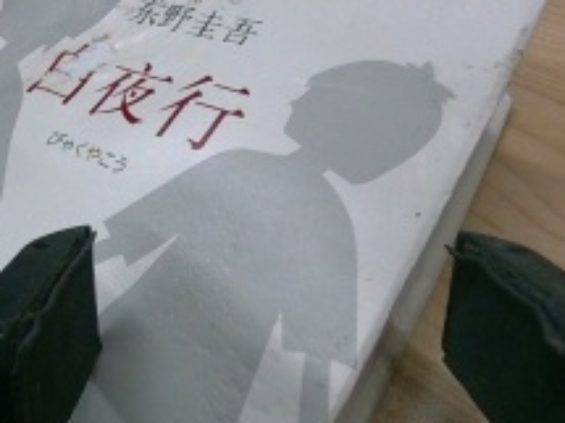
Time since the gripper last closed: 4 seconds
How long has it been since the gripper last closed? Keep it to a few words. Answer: 4 seconds
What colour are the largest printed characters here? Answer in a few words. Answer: Dark red
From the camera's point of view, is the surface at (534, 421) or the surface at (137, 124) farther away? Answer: The surface at (137, 124).
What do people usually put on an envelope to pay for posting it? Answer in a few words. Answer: A postage stamp
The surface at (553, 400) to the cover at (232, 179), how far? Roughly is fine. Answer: 6 cm.
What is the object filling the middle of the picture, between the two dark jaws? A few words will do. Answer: A book
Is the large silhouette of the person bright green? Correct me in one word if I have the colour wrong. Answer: Grey
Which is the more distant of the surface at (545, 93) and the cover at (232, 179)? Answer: The surface at (545, 93).
